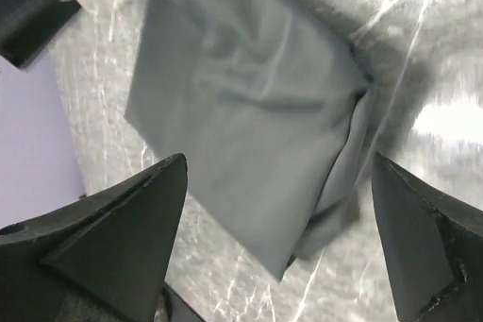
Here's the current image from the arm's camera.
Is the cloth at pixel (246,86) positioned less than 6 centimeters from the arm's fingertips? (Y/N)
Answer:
N
